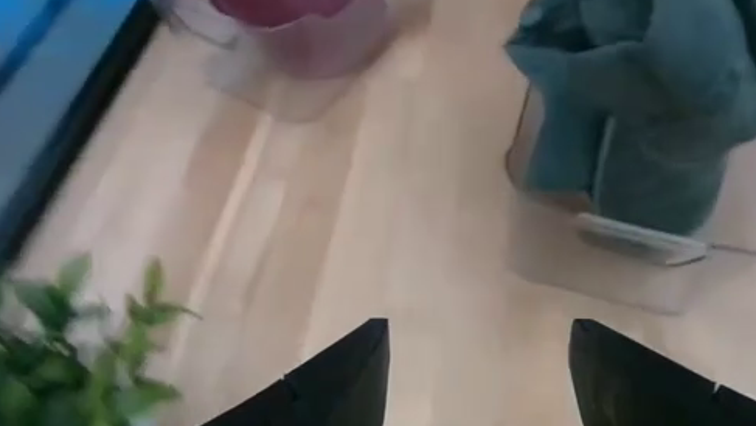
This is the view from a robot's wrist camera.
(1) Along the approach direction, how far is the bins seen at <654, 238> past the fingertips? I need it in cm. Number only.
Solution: 24.4
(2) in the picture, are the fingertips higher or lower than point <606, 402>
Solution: higher
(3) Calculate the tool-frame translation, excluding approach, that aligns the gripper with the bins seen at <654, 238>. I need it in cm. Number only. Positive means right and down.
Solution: (+15.5, +5.5)
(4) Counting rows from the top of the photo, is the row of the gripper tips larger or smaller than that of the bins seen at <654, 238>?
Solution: larger
